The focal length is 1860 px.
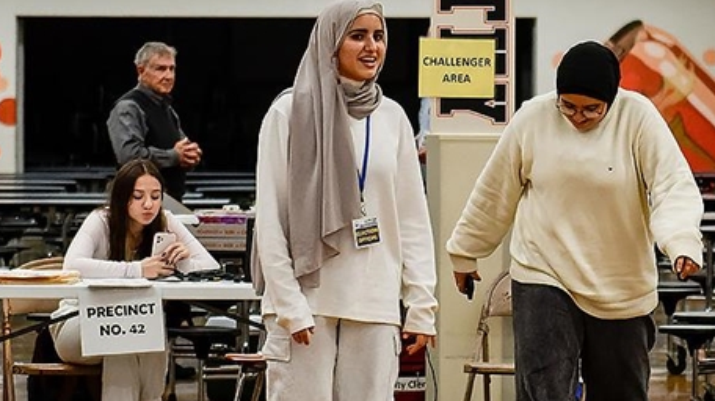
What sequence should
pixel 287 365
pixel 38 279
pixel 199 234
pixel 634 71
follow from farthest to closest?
pixel 634 71, pixel 199 234, pixel 38 279, pixel 287 365

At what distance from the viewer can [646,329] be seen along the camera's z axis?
5228mm

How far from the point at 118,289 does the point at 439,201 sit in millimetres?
1234

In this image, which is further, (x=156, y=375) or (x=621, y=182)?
(x=156, y=375)

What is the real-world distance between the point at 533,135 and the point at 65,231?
817 cm

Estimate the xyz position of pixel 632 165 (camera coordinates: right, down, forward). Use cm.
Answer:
(76, -10, 514)

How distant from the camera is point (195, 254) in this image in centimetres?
651

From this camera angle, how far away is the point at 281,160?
4639mm

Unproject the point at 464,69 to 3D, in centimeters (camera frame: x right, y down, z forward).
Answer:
(38, -47, 665)

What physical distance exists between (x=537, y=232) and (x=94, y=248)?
6.69ft

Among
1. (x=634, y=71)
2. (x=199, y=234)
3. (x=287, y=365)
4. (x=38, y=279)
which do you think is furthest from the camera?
(x=634, y=71)

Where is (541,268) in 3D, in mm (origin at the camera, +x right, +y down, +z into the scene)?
(512, 189, 5148)

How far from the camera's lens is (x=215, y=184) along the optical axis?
1681 cm

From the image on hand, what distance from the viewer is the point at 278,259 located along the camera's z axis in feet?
14.9

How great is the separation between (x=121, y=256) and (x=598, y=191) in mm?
2121

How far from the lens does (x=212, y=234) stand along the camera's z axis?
8187 millimetres

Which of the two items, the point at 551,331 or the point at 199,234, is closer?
the point at 551,331

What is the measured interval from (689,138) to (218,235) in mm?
14295

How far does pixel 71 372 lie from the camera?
6515mm

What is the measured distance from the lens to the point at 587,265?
5103 millimetres

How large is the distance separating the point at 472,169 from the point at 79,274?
1.43m

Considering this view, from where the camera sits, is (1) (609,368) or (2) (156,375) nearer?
(1) (609,368)

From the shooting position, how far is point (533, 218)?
5192 millimetres
